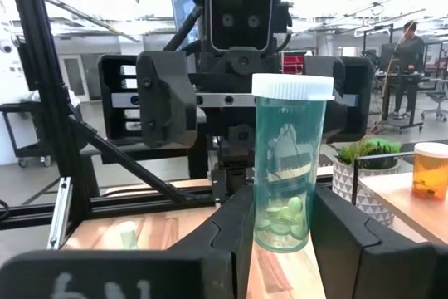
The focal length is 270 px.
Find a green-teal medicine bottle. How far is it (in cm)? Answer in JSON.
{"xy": [287, 166], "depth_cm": 9.2}
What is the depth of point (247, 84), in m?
0.19
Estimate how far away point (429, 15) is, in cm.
453.9
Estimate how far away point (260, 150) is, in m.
0.09
